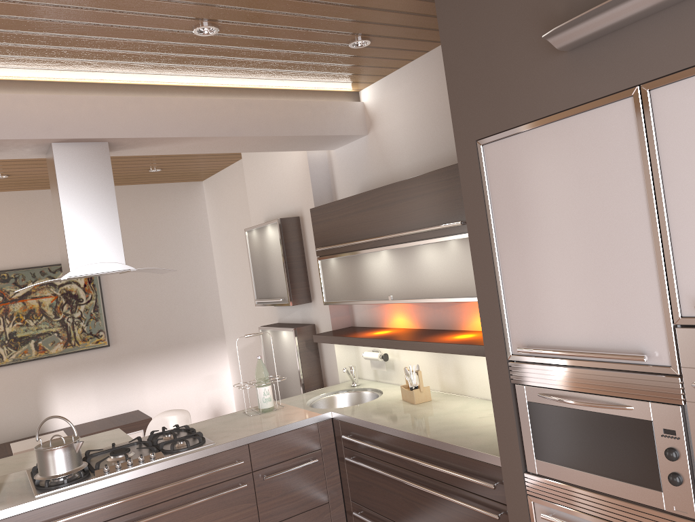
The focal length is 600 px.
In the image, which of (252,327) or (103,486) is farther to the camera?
(252,327)

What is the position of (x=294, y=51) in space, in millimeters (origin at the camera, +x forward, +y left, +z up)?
(2804, 245, 975)

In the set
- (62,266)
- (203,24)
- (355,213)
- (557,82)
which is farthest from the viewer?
(355,213)

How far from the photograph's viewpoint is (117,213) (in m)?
2.89

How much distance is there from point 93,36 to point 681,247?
2.17 m

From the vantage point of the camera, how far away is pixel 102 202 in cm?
286

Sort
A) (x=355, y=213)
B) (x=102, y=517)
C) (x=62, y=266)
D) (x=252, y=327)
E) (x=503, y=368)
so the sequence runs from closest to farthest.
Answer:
1. (x=503, y=368)
2. (x=102, y=517)
3. (x=62, y=266)
4. (x=355, y=213)
5. (x=252, y=327)

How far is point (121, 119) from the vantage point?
113 inches

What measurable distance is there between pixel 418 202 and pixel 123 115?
1463 millimetres

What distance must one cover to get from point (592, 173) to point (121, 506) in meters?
2.36

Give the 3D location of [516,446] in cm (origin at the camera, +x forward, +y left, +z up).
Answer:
(209, -59, -64)

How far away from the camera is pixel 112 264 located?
286 cm

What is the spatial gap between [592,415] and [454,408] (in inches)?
47.6

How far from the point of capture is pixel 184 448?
2890mm

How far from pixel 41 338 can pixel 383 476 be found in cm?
367

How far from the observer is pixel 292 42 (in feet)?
8.82

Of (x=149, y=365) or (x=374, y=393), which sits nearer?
(x=374, y=393)

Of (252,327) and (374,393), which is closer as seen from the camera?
(374,393)

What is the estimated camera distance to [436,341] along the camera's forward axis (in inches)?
113

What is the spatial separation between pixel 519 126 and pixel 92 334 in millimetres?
4659

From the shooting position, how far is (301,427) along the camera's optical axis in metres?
3.16

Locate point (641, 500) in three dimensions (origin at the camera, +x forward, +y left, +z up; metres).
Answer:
(1.71, -0.84, -0.68)

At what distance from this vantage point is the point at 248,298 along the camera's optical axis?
548 centimetres
